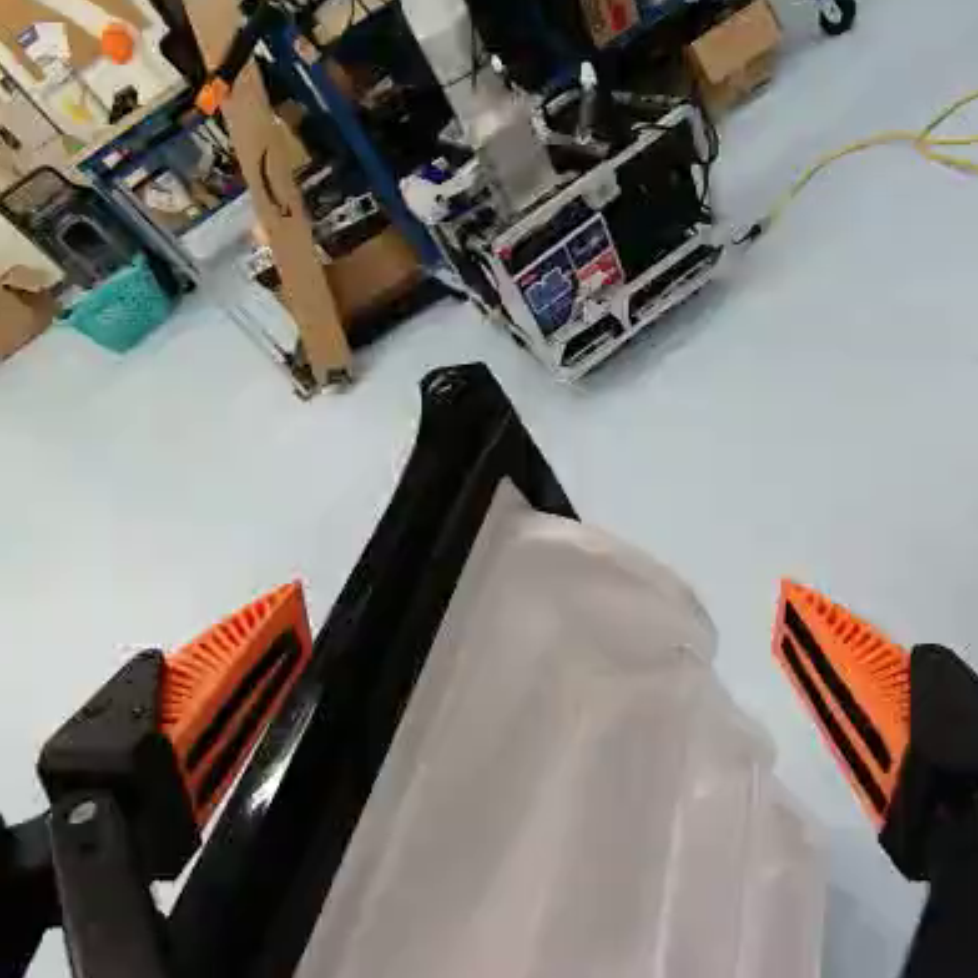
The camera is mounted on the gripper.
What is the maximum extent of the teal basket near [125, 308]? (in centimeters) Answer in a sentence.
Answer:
The physical length of the teal basket near [125, 308] comes to roughly 47.7 centimeters.
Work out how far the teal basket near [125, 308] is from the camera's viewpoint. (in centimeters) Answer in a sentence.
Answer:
The teal basket near [125, 308] has a depth from the camera of 332.7 centimeters.
